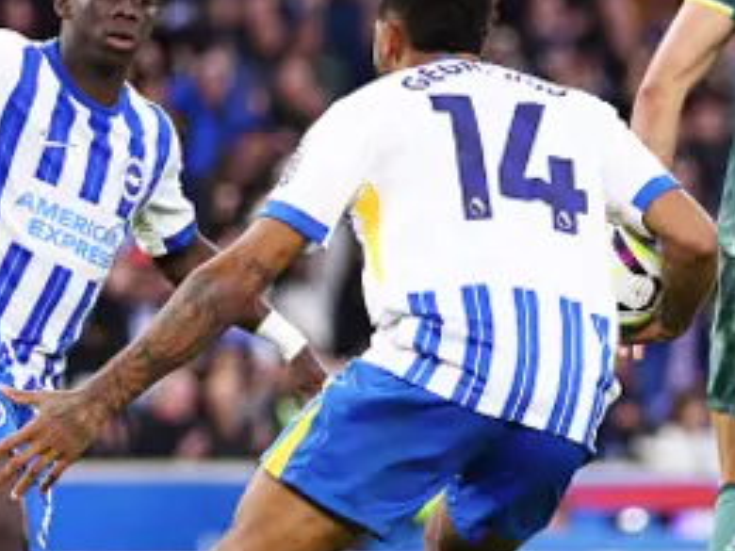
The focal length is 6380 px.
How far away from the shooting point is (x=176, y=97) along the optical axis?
43721mm

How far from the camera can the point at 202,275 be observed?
42.3 feet

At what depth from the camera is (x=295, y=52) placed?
146 ft

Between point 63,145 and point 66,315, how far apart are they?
0.43 m

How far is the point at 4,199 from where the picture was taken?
1572 cm

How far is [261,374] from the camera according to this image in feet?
133

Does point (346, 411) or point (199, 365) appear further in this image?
point (199, 365)

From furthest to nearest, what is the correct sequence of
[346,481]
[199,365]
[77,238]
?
[199,365]
[77,238]
[346,481]

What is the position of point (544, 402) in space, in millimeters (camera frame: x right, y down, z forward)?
(375, 270, 13533)

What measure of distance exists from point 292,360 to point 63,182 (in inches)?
30.9

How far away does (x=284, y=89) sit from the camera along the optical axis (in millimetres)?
43449

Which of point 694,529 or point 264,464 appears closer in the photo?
point 264,464

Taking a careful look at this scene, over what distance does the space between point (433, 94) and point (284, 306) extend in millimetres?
27803

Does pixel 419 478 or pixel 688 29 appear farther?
pixel 688 29

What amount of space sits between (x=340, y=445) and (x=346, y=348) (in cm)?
2845

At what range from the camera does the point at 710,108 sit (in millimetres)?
47107

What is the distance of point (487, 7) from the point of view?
14.1 metres

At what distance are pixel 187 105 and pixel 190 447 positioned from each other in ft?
14.3

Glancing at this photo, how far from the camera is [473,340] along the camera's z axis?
13413mm

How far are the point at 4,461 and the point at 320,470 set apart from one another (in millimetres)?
726

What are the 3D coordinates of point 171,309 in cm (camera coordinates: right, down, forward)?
(-39, 7, 1284)

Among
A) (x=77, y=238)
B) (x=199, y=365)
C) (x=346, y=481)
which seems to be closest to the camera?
(x=346, y=481)

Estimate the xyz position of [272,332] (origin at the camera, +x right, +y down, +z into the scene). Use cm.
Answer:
(-24, 15, 1645)
